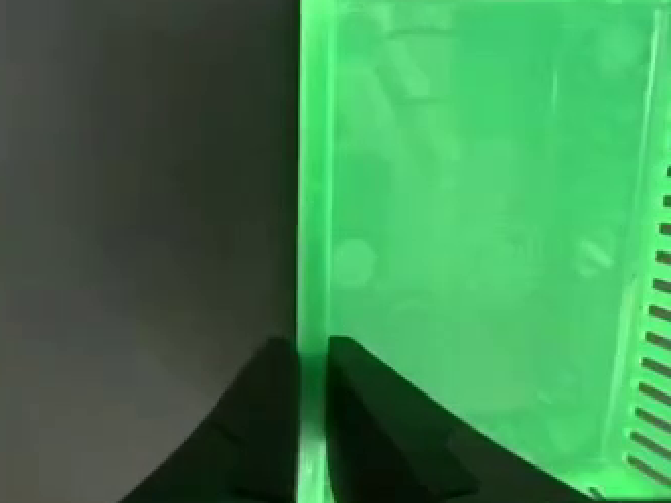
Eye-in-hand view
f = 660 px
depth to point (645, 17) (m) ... 0.168
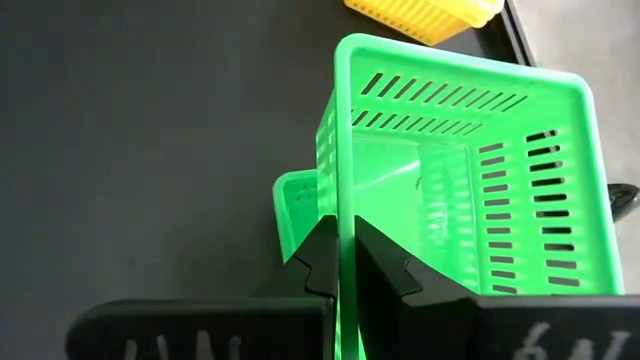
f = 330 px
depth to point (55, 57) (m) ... 0.204
